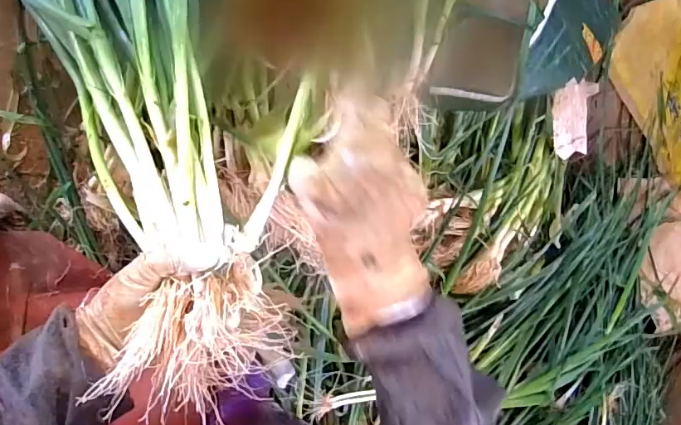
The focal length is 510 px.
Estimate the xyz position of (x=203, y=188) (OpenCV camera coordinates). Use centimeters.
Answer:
(-10.1, -1.8, 36.7)

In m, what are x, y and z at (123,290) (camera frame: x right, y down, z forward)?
(-0.152, 0.054, 0.331)

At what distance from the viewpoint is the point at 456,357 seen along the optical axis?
1.061 feet

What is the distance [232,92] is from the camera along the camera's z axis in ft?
1.659

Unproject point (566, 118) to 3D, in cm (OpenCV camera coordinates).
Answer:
(28.2, -11.7, 57.9)

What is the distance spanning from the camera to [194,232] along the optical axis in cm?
35.0

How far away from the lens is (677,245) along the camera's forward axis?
3.150 feet

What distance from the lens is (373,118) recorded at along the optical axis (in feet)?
1.211

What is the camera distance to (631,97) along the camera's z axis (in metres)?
0.843

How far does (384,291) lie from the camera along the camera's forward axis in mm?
336

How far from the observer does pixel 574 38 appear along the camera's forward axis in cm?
55.2

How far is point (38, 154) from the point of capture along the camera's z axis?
0.543 meters
